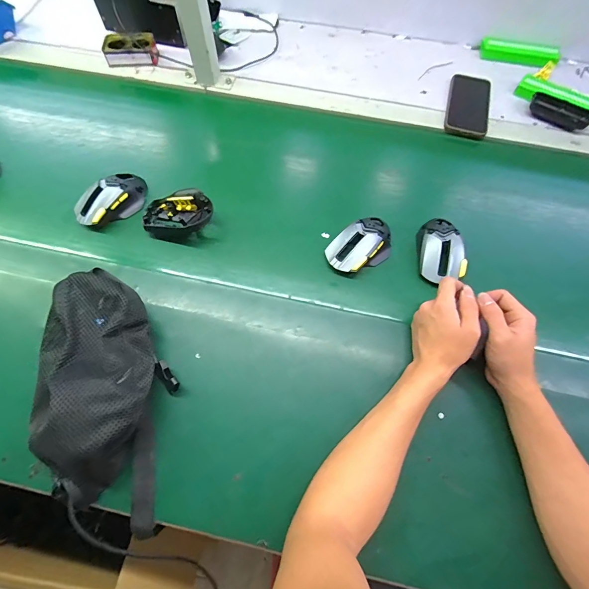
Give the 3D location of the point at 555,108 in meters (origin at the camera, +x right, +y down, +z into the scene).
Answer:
(0.492, -0.350, 0.629)

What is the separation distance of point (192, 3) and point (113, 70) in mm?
240

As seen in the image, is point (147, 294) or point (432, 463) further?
point (147, 294)

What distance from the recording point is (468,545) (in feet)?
1.240

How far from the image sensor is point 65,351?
389 mm

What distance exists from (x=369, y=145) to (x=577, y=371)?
547 millimetres

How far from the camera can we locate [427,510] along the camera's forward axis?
393 mm

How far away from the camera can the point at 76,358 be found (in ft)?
1.269

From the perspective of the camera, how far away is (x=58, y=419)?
35.1 cm

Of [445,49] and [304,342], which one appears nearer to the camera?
[304,342]

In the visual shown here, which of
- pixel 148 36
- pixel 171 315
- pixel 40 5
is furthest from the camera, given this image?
pixel 40 5

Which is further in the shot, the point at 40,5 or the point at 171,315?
the point at 40,5

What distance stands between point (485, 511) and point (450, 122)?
63.2 cm

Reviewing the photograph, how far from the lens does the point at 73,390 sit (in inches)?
14.35

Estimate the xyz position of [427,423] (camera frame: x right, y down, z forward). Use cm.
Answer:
(16.9, 16.4, 42.6)

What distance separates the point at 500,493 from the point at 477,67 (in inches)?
30.22

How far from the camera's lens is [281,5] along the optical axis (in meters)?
0.751

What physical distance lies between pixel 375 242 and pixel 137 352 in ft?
1.171

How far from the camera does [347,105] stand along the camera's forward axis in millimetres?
659

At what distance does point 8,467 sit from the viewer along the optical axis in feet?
1.316

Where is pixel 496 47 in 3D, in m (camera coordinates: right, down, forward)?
(0.419, -0.512, 0.691)

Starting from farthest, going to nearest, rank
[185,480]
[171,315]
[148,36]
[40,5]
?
[40,5] → [148,36] → [171,315] → [185,480]

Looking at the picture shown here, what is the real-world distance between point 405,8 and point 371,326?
69.9cm
